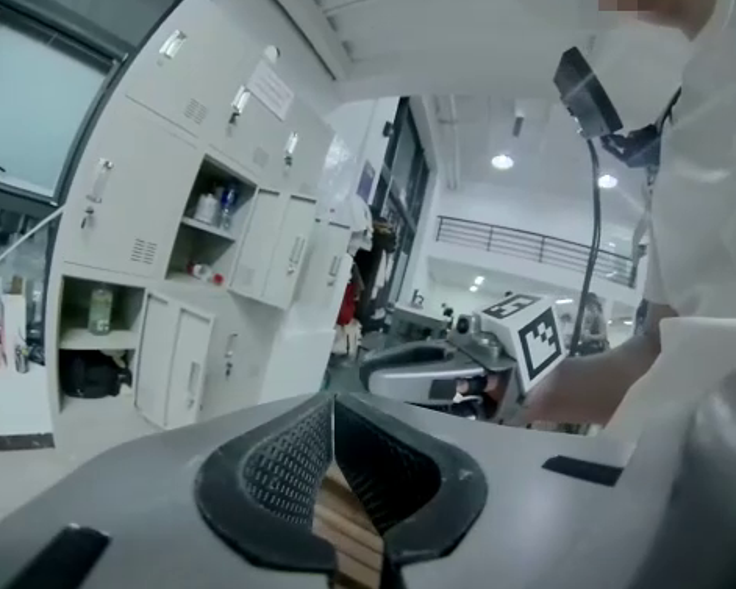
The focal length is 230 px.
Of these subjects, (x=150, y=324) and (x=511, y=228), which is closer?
(x=150, y=324)

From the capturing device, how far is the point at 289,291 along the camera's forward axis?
807mm

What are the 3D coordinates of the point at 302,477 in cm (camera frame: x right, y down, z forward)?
(-2.3, 7.2, 7.8)

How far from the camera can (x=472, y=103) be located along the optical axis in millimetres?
3649

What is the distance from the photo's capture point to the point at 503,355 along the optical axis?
211 millimetres

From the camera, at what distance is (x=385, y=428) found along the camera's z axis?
7.9 centimetres

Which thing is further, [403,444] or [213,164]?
[213,164]

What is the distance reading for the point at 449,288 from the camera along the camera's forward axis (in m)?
6.211

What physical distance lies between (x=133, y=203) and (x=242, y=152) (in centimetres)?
41.8

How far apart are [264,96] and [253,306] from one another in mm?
864

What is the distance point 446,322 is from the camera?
1.821m

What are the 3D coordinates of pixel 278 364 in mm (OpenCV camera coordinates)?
(-439, 362, 1112)

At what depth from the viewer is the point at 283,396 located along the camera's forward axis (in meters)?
1.212

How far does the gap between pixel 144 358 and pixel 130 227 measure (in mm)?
412

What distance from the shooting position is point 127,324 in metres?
0.597

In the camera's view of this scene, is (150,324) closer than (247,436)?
No

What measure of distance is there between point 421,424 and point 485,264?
659.4cm

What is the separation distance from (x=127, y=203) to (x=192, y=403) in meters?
0.601

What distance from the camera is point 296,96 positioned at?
2.593 ft

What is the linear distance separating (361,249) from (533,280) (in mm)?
5419

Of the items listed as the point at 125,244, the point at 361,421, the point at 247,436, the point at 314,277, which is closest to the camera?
the point at 247,436

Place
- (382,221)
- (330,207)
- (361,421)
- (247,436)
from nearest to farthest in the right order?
(247,436), (361,421), (330,207), (382,221)

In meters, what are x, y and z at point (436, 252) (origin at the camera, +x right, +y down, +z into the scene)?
(1.814, -1.087, 6.129)
